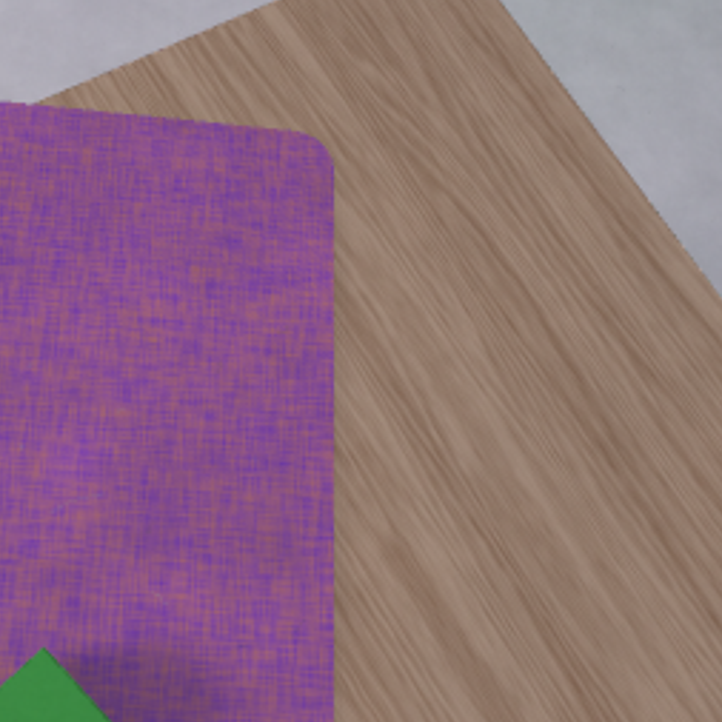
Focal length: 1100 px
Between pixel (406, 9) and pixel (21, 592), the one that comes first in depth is pixel (21, 592).
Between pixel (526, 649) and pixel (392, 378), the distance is 11.1 centimeters.
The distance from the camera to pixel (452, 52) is 49.1 centimeters.
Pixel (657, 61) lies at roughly 146.1 centimeters from the camera.
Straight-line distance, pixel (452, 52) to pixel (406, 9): 2.8 centimeters.
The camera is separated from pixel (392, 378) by 43.0 centimeters.
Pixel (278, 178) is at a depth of 44.6 centimeters.
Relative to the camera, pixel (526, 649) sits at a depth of 40.7 centimeters.
